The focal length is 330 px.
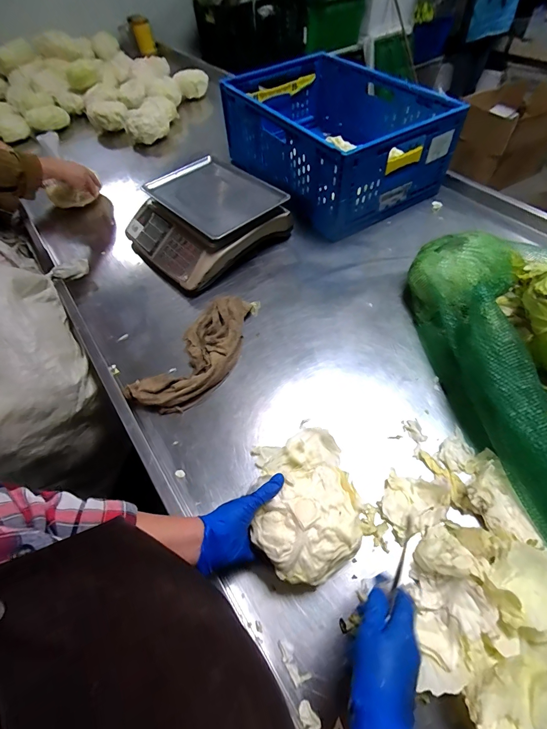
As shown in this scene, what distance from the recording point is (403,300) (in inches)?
29.53

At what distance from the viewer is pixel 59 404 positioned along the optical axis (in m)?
0.637

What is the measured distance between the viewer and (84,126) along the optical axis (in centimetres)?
127.3

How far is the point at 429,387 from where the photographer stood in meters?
0.628

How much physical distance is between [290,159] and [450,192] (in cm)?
51.7

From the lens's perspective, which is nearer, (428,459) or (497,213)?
(428,459)

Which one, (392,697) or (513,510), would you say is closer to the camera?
(392,697)

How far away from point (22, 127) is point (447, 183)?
1.400 metres

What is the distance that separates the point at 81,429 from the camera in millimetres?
721

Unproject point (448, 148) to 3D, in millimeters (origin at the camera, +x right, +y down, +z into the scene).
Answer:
(458, -565, 866)

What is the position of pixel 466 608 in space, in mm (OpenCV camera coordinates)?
(239, 302, 410)

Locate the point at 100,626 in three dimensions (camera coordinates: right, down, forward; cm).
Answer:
(-10.7, 16.2, 20.6)

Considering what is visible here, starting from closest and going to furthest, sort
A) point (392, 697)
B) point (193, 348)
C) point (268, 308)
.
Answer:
1. point (392, 697)
2. point (193, 348)
3. point (268, 308)

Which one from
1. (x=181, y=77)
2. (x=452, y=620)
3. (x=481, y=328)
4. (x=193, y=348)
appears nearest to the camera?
(x=452, y=620)

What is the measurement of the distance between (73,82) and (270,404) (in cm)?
153.6

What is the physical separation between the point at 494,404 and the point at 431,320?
264 mm

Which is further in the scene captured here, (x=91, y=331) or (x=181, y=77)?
(x=181, y=77)

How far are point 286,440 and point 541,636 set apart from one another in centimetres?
39.5

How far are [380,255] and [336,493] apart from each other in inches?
25.30

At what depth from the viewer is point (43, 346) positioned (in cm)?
60.8

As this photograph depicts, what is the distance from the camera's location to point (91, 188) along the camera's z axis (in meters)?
0.936

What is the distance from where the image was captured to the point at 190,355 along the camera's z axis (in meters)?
0.678

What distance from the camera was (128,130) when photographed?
118.7 centimetres
